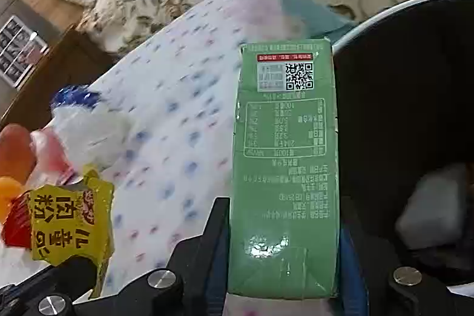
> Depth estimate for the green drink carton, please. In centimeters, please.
10.9 centimeters
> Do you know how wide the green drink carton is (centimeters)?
3.2 centimeters
